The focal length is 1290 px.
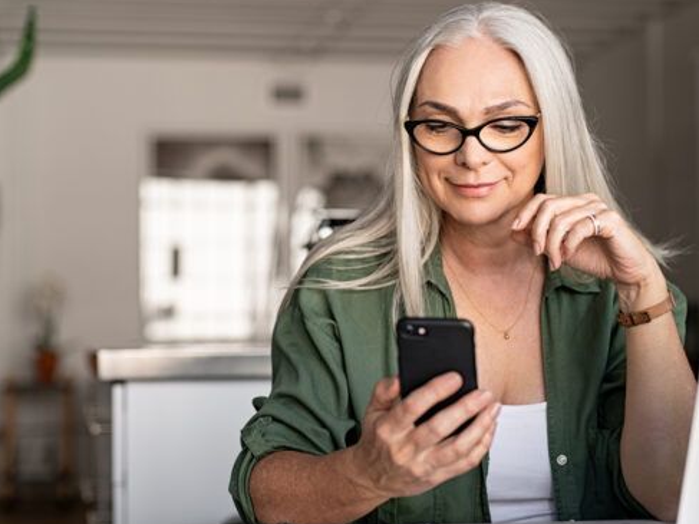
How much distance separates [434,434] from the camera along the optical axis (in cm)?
126

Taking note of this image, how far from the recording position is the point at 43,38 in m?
8.79

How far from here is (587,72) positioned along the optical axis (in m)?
9.48

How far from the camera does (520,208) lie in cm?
189

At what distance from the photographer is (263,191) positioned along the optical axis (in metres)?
9.69

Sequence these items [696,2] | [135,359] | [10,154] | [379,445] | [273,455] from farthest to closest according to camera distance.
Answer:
[10,154]
[696,2]
[135,359]
[273,455]
[379,445]

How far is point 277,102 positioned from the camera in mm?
9617

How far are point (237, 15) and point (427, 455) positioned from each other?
7061mm

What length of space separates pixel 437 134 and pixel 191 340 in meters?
7.91

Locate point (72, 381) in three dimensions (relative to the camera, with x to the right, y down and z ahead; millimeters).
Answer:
(-1950, 838, 9057)

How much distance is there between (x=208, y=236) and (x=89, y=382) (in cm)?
144

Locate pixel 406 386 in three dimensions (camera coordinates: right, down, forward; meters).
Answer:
(0.06, 0.13, 1.29)

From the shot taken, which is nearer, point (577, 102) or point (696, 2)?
point (577, 102)

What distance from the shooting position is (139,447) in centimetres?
301

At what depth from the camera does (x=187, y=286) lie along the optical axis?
9.62m

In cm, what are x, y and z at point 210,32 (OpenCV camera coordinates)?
(-94, -155, 867)

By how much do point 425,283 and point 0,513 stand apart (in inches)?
266

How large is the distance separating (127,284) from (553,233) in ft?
26.6

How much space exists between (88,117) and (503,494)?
7983 mm

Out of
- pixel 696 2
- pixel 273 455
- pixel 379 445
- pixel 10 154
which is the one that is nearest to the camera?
pixel 379 445

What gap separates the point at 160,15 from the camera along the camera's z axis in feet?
26.6

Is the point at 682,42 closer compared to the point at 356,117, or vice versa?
the point at 682,42

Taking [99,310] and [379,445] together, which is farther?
[99,310]
